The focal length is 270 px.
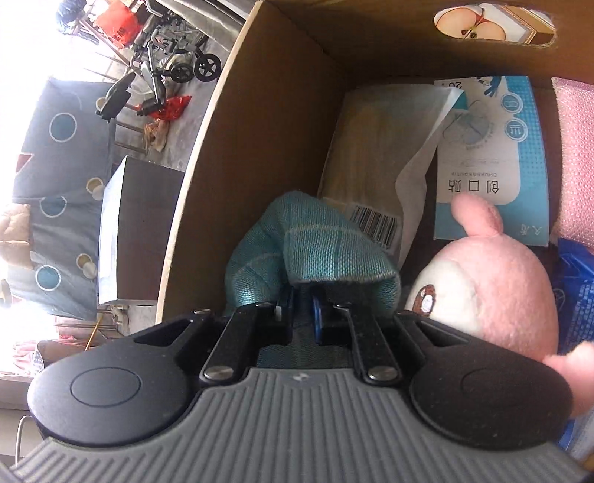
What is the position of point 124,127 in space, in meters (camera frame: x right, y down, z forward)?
(-1.348, -0.743, 1.720)

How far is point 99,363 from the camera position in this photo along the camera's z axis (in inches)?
1.85

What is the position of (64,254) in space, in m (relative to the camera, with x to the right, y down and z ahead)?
(-1.755, 0.213, 1.507)

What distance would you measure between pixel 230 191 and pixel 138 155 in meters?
2.101

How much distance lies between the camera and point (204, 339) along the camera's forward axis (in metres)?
0.077

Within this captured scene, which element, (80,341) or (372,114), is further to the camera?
(80,341)

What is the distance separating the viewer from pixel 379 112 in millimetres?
183

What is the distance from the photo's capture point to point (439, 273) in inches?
4.43

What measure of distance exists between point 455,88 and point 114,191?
1.250m

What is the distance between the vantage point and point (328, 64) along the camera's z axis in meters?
0.193

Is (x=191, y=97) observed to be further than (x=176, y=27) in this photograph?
Yes

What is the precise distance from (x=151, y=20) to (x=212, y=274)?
1641mm

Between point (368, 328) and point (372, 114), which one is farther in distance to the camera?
point (372, 114)

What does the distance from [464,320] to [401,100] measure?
146 mm

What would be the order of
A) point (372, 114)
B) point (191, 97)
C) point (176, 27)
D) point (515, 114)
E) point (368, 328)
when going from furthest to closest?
1. point (191, 97)
2. point (176, 27)
3. point (372, 114)
4. point (515, 114)
5. point (368, 328)

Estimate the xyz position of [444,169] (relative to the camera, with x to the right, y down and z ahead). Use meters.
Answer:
(0.090, -0.035, 0.156)

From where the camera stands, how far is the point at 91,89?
1.419 metres

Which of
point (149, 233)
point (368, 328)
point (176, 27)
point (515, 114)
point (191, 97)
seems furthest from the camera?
point (191, 97)

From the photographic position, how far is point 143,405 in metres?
0.040

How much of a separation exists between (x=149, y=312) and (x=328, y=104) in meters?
1.801

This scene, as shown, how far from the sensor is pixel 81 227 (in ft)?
5.223

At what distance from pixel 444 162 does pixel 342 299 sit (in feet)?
0.363

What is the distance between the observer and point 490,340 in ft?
0.261
